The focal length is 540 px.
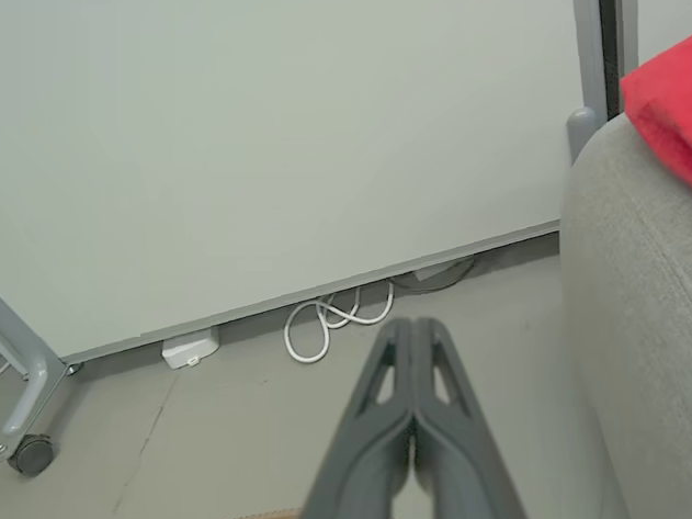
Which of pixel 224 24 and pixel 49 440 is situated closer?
pixel 224 24

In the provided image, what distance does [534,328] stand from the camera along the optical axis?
730 millimetres

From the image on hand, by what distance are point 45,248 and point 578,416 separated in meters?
0.787

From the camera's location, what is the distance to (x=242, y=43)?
67.5cm

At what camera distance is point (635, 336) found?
0.968 ft

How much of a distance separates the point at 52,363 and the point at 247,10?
0.686 meters

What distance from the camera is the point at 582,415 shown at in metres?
0.589

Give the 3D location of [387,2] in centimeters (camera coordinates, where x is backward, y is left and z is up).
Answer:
(-63.9, -4.9, 29.5)

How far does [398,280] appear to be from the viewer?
935mm

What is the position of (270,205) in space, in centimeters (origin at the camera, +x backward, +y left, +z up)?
(-79.6, 10.6, 7.6)

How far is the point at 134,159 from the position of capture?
2.515 ft

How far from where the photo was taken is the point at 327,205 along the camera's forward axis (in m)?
0.792

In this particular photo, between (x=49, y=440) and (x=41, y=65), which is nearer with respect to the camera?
(x=41, y=65)

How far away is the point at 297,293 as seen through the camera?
2.894 ft

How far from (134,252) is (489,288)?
545 mm

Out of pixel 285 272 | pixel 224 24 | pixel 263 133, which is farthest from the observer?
pixel 285 272

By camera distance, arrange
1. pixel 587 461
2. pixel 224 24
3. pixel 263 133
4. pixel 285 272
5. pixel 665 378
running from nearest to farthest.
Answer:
pixel 665 378 → pixel 587 461 → pixel 224 24 → pixel 263 133 → pixel 285 272

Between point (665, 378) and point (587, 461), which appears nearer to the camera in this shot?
point (665, 378)

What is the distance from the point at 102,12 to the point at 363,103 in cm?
31.1

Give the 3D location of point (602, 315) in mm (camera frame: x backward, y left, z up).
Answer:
(-350, -177, -38)

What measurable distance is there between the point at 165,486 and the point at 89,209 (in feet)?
1.323

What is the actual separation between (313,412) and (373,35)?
499 mm

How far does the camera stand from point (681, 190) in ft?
1.022
